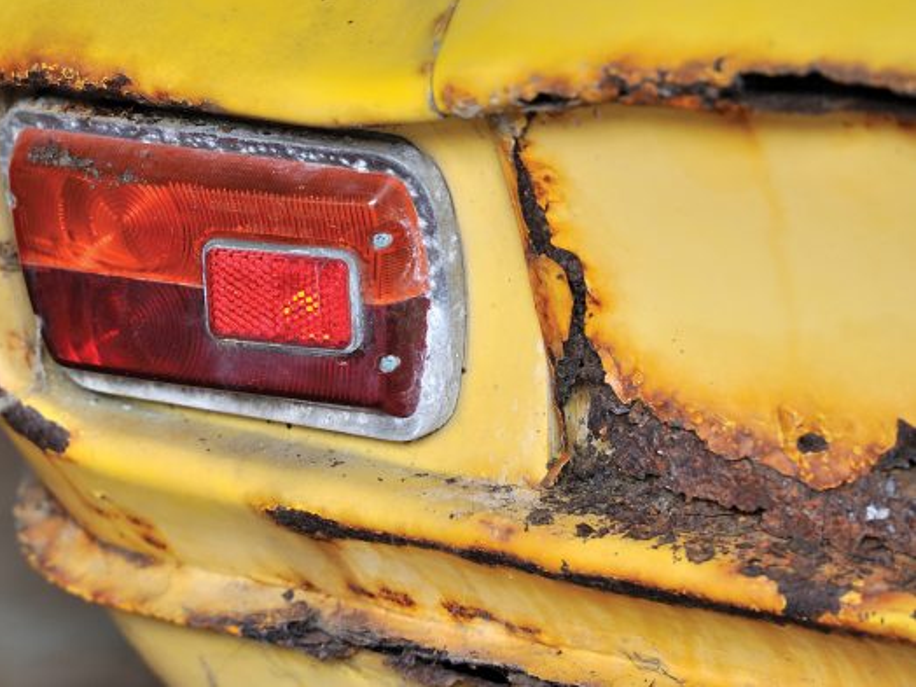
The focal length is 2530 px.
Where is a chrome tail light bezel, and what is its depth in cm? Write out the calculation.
Location: (291, 151)
Edges: (32, 98), (462, 364)
Size in pixels = √((462 - 32)² + (364 - 98)²) = 506 px
True size ≈ 23.0 cm
Distance from the camera = focal length · true size / size in pixels = 2530 · 23.0 / 506 = 115.0 cm
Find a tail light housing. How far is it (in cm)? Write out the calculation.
Location: (242, 266)
Edges: (11, 196), (462, 333)
Size in pixels = √((462 - 11)² + (333 - 196)²) = 471 px
True size ≈ 21.6 cm
Distance from the camera = focal length · true size / size in pixels = 2530 · 21.6 / 471 = 116.0 cm
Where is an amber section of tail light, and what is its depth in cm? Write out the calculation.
Location: (201, 207)
Edges: (13, 193), (415, 231)
Size in pixels = √((415 - 13)² + (231 - 193)²) = 404 px
True size ≈ 18.4 cm
Distance from the camera = focal length · true size / size in pixels = 2530 · 18.4 / 404 = 115.2 cm
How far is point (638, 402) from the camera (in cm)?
111.8
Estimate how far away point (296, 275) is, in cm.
114.2
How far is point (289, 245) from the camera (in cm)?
114.0
